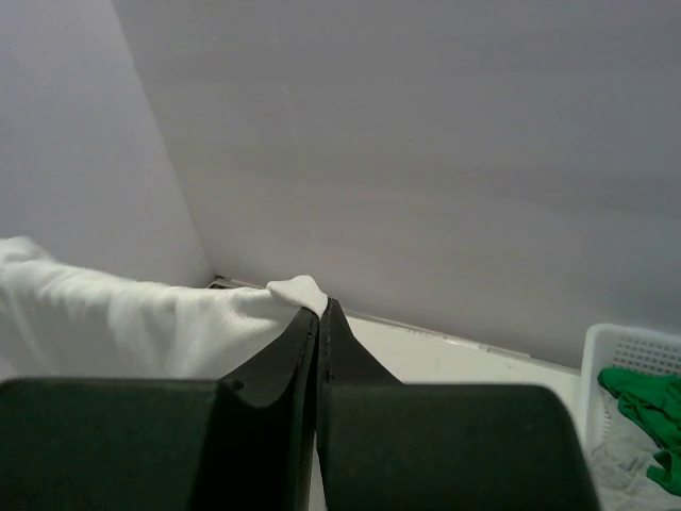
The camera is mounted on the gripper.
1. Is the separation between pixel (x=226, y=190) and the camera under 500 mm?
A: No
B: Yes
A: No
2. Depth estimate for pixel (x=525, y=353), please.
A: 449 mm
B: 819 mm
B: 819 mm
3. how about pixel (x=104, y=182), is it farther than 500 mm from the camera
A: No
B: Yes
B: Yes
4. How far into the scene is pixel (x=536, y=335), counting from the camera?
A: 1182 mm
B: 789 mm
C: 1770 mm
B: 789 mm
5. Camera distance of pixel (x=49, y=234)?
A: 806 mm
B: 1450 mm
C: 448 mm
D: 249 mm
A: 806 mm
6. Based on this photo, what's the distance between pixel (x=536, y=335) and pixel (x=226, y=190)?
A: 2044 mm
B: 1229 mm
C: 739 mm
C: 739 mm
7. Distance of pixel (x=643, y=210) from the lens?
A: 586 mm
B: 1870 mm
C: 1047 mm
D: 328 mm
A: 586 mm
